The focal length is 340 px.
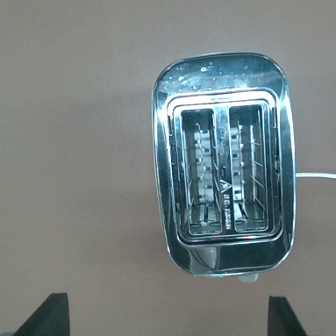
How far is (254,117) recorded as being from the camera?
15.23 inches

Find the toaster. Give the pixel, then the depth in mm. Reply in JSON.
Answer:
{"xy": [223, 164], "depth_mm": 369}

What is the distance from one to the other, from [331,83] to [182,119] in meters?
0.286

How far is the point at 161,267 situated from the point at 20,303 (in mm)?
262

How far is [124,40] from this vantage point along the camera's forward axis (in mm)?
548

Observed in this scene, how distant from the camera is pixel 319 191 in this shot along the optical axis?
0.539 m

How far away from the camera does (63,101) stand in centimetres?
56.8

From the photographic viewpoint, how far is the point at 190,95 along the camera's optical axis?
0.366 meters

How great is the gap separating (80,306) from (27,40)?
45.5 cm

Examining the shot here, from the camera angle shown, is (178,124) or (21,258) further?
(21,258)

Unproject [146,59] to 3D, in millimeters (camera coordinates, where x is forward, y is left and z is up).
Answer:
(548, 34, 171)

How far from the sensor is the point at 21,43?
566mm

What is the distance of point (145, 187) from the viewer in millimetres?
569

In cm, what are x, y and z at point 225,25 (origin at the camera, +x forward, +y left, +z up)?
(52.9, -9.1, 22.3)

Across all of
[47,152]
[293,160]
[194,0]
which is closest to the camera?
[293,160]

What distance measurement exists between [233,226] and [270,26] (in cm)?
33.2

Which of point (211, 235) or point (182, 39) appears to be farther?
point (182, 39)

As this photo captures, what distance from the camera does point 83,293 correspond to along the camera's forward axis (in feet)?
1.967
